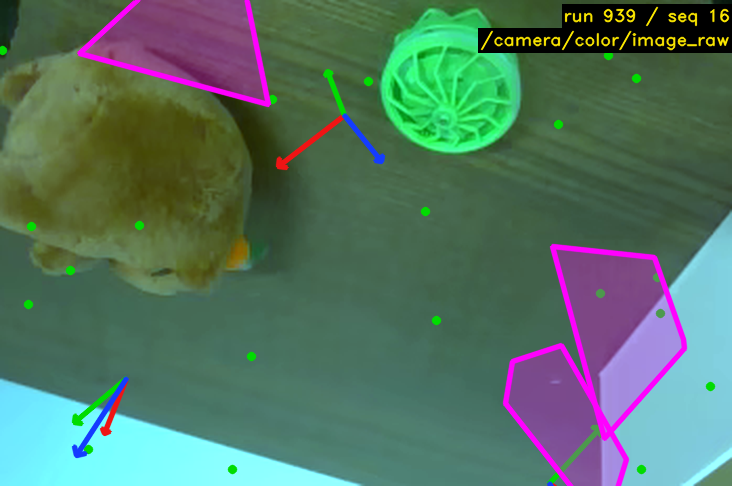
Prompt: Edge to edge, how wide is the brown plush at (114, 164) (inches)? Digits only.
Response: 3.8

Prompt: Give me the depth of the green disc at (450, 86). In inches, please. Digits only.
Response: 9.7

